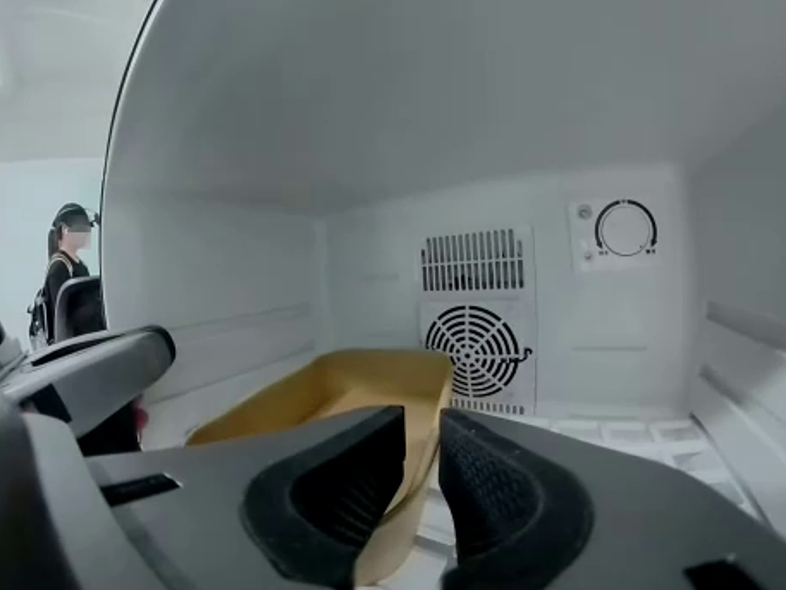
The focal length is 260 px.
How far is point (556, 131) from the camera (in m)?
0.116
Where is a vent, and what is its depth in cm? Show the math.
Location: (466, 262)
Edges: (420, 262), (523, 259)
Size in pixels = √((523 - 420)² + (262 - 259)²) = 103 px
Physical size ≈ 8.9 cm
Distance from the camera = focal length × physical size / size in pixels = 260 × 8.9 / 103 = 22.5 cm
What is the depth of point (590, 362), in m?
0.177
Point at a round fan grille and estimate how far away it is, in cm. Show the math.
Location: (478, 341)
Edges: (441, 313), (507, 388)
Size in pixels = √((507 - 441)² + (388 - 313)²) = 100 px
Physical size ≈ 8.8 cm
Distance from the camera = focal length × physical size / size in pixels = 260 × 8.8 / 100 = 22.9 cm
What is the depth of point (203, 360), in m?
0.174
